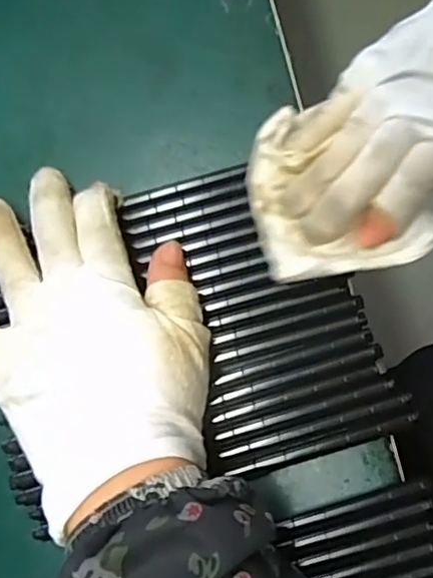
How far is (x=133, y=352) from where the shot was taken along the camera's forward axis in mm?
245

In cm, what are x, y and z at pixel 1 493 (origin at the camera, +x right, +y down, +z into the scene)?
(-9.7, 9.3, 27.9)

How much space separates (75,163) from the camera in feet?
1.02

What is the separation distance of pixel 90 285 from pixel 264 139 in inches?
4.02

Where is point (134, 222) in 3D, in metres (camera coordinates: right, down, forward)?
(-0.040, -0.033, 0.295)

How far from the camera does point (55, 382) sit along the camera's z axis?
25.2 cm

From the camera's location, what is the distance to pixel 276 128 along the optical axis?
270mm

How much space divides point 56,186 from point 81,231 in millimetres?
37

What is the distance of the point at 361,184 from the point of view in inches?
10.04

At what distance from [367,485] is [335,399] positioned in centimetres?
3.9

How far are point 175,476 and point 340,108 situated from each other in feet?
0.56

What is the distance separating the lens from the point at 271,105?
307mm

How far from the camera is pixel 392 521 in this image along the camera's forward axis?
0.803ft

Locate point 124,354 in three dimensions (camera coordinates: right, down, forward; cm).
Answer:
(-3.7, 2.6, 24.6)

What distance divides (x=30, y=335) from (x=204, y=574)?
0.429 ft

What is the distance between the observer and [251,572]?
0.647 ft

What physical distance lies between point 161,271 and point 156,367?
0.158 feet

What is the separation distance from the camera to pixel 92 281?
0.867 feet

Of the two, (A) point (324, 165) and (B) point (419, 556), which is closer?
(B) point (419, 556)
